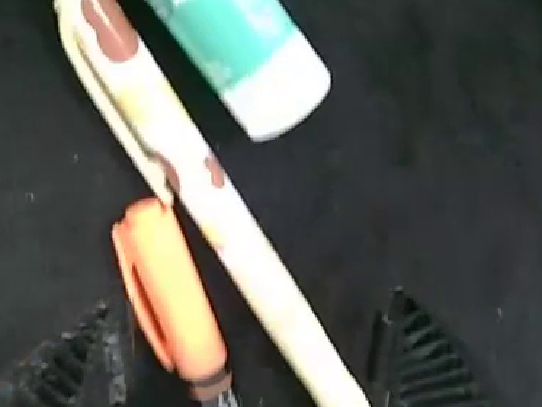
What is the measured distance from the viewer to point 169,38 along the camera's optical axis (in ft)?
0.463

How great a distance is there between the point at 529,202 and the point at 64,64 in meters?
0.119

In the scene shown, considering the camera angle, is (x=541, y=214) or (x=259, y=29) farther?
(x=541, y=214)

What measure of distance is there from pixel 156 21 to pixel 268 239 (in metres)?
0.056

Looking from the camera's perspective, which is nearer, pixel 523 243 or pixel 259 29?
pixel 259 29

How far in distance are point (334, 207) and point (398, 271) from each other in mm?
25

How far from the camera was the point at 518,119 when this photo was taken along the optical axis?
0.555 feet

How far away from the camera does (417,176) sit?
0.544 feet

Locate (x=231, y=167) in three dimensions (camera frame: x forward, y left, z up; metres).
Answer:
(0.152, 0.009, 0.008)

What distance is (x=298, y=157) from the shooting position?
15.6 centimetres

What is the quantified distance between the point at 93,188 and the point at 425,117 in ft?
0.261

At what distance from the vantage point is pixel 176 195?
0.480 ft

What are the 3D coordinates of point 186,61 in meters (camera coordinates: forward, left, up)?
(0.143, 0.018, 0.031)

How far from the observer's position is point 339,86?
15.5cm

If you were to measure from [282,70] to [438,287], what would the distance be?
0.254 ft

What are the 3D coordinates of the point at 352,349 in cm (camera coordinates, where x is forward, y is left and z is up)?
(17.2, -2.1, -3.8)

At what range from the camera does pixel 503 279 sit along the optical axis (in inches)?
7.07

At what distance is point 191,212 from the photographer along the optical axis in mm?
143

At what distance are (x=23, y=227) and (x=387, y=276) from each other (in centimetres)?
9.0

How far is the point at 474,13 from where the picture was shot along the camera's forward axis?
0.159m

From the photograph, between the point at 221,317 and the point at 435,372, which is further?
the point at 221,317
